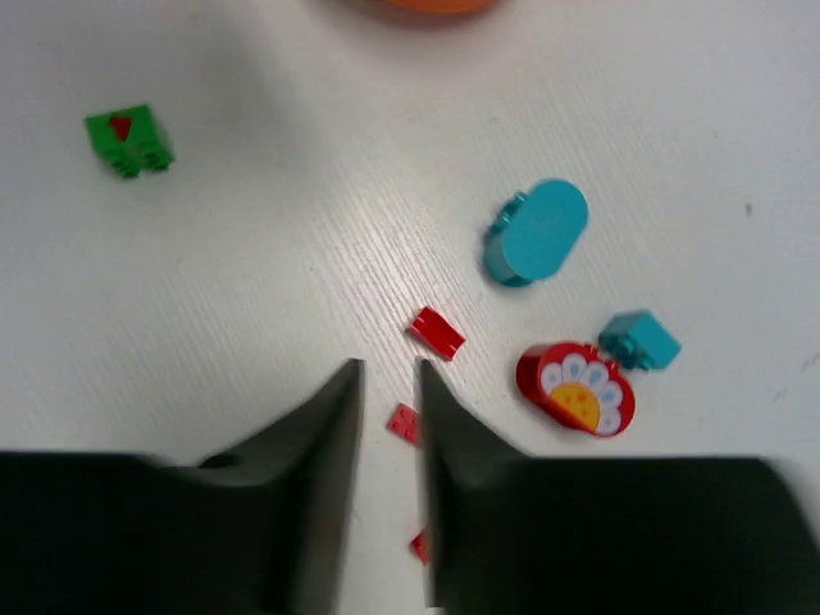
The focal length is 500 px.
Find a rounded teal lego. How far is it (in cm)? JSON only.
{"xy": [536, 229], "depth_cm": 28.0}
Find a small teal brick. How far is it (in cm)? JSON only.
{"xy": [636, 340], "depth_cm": 28.5}
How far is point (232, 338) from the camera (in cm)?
27.7
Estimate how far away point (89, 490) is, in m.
0.039
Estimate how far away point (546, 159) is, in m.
0.319
